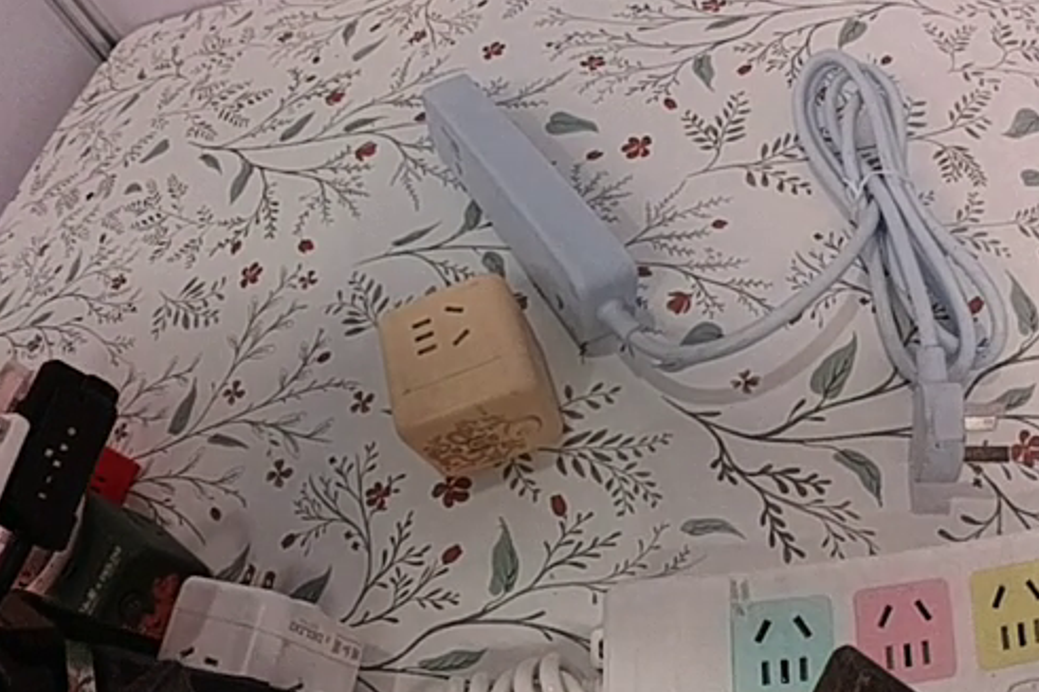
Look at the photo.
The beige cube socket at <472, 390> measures 0.059 m across.
